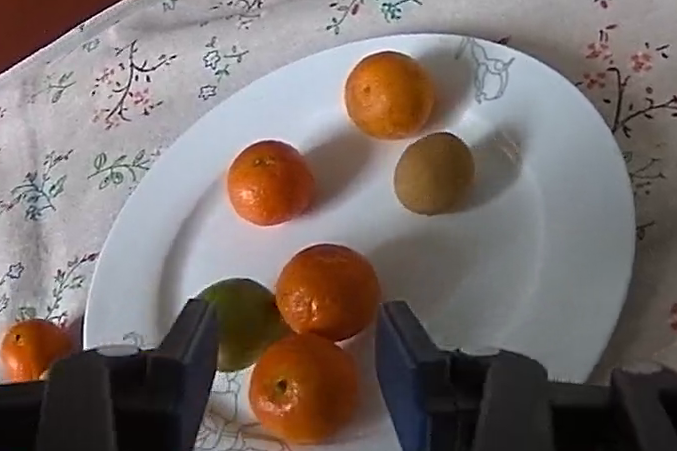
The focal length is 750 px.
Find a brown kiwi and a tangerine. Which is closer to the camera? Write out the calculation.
Brown kiwi: pixel (431, 174), depth: about 25.5 cm
Tangerine: pixel (304, 387), depth: about 20.6 cm
Depths: 20.6 < 25.5
Closer to the camera: tangerine
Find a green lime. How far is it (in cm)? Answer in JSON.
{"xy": [243, 322], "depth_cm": 23.8}
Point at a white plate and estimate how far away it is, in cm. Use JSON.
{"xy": [559, 262], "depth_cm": 22.1}
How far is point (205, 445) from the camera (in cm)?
22.6
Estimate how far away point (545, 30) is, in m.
0.302
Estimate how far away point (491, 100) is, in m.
0.276
